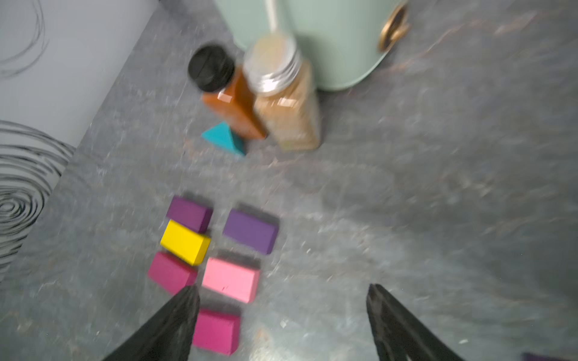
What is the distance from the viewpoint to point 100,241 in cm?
31.3

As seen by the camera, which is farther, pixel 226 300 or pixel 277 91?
pixel 226 300

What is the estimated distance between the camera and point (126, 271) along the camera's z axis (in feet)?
0.93

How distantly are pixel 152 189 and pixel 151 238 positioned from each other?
6.9cm

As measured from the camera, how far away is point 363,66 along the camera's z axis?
0.696ft

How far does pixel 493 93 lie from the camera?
199 millimetres

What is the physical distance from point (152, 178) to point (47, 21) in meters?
0.35

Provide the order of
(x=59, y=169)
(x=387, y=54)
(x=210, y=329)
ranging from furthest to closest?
(x=59, y=169)
(x=387, y=54)
(x=210, y=329)

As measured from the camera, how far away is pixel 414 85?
22.5 centimetres

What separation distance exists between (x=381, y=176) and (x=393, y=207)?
0.03 metres

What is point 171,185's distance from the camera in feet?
0.97

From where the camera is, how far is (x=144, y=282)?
0.883 ft

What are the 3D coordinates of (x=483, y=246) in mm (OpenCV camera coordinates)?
(172, 53, 172)

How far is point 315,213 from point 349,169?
0.193 feet

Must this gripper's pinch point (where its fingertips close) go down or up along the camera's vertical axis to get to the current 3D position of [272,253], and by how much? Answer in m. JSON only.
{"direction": "down", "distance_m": 0.027}

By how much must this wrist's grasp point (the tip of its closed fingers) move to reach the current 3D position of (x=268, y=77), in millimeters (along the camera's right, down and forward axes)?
(-11, -120, 52)

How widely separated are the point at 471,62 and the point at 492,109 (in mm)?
54

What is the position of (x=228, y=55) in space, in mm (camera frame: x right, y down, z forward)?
(-48, -103, 179)

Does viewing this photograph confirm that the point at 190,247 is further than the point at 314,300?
Yes

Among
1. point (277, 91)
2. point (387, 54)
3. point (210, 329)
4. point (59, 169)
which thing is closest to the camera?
point (277, 91)

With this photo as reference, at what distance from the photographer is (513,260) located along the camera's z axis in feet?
0.54

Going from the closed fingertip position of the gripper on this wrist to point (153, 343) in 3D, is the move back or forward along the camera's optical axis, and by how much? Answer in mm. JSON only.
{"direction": "back", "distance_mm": 31}

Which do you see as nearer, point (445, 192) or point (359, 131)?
point (445, 192)

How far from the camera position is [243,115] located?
21.3 centimetres

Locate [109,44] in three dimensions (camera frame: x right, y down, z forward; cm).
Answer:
(-38.2, -27.9, 44.4)

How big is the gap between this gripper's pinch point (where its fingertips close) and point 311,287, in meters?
0.12

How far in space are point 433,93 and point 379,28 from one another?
90mm
